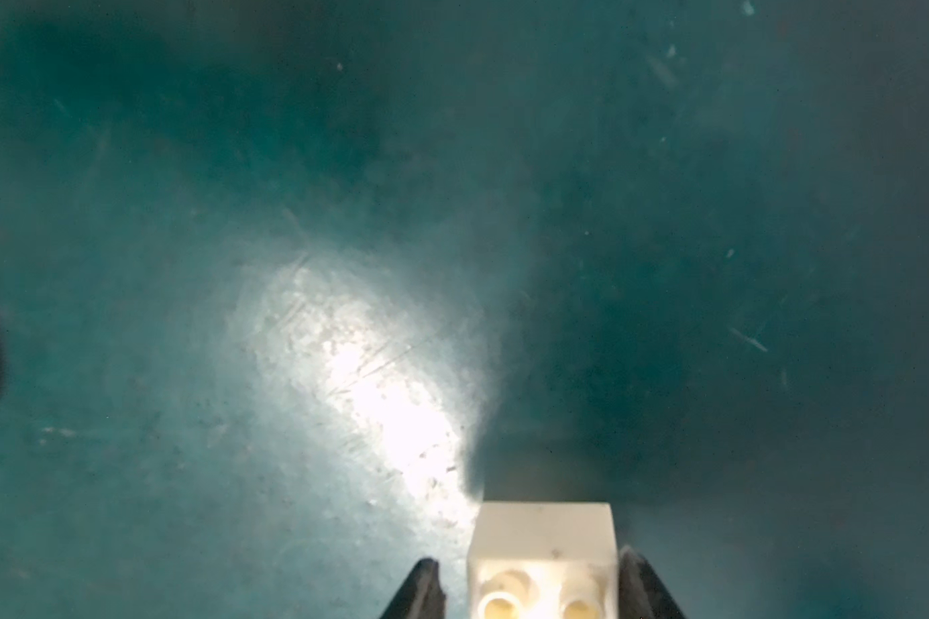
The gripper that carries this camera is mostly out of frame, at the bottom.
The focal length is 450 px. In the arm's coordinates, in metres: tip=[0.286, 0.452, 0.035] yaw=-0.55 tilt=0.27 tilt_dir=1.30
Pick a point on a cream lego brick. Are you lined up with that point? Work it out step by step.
Cream lego brick: at (541, 550)
Where the gripper would land: (520, 587)
Gap right in the picture ≈ 0.005 m
Gap up in the picture ≈ 0.008 m
Picture right, in the arm's axes = (cos(yaw), sin(yaw)) = (cos(-0.55), sin(-0.55)) = (0.853, -0.523)
Picture up, in the arm's axes = (-sin(yaw), cos(yaw)) = (0.523, 0.853)
Move = gap right × picture right + gap up × picture up = 0.005 × (0.853, -0.523) + 0.008 × (0.523, 0.853) = (0.008, 0.004) m
Goal = tip + move = (0.286, 0.452) + (0.008, 0.004) = (0.294, 0.456) m
Distance to move = √(0.008² + 0.004²) = 0.009 m
Lined up (within 0.02 m)? 0.009 < 0.02, so yes
